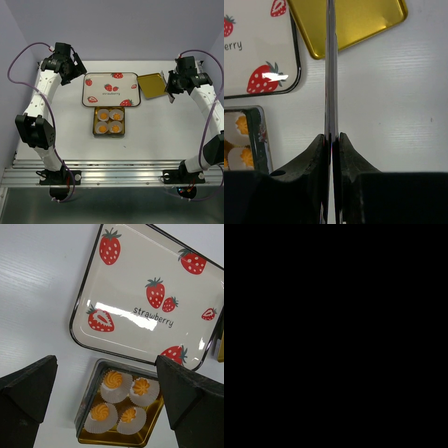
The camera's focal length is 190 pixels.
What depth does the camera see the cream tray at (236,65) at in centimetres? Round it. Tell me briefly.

38 cm from the camera.

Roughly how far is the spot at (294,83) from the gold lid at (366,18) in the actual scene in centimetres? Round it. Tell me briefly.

17 cm or so.

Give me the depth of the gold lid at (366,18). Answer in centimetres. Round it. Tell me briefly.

31 cm or so.

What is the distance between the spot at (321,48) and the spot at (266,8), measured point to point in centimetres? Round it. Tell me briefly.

Estimated: 13 cm.

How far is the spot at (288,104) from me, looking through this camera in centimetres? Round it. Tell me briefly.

Around 38 cm.

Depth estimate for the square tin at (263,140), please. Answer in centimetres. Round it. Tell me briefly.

I'd estimate 39 cm.

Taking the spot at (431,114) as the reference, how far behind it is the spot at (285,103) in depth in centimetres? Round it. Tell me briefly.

About 5 cm further away.

